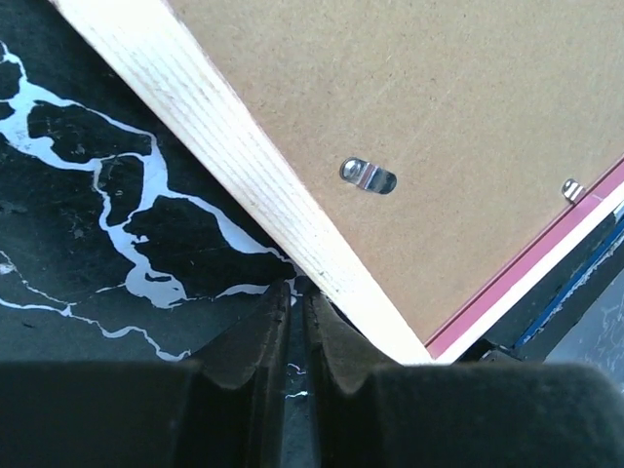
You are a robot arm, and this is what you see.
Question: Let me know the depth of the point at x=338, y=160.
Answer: 4.8 inches

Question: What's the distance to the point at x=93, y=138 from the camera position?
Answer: 3.8 inches

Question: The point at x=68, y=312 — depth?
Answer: 4.5 inches

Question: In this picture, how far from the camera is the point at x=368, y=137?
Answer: 4.8 inches

